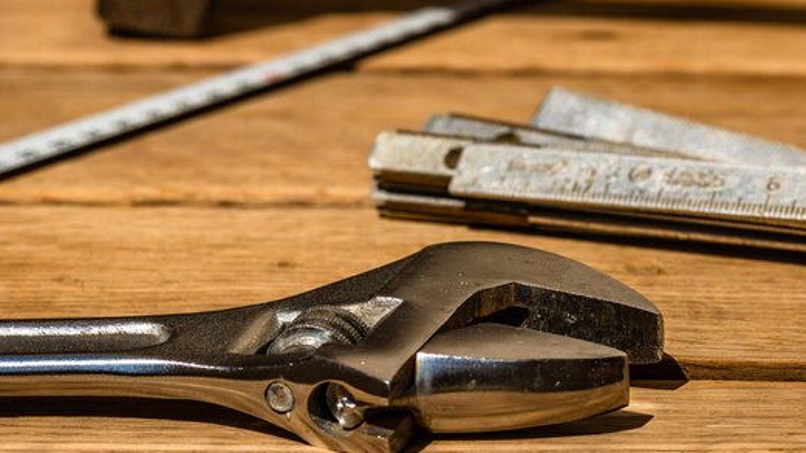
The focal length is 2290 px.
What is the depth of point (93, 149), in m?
0.57
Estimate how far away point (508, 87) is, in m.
0.62
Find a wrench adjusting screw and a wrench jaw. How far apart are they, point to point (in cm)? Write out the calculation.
Wrench adjusting screw: at (319, 330), depth ≈ 41.3 cm
Wrench jaw: at (478, 351), depth ≈ 40.3 cm
Difference across the image ≈ 2.8 cm
Depth difference = 41.3 − 40.3 = 1.0 cm
Total distance = √(difference across the image² + depth difference²) = √(2.8² + 1.0²) = 3.0 cm
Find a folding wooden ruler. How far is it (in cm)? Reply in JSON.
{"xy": [596, 177], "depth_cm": 49.0}
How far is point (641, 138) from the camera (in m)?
0.54
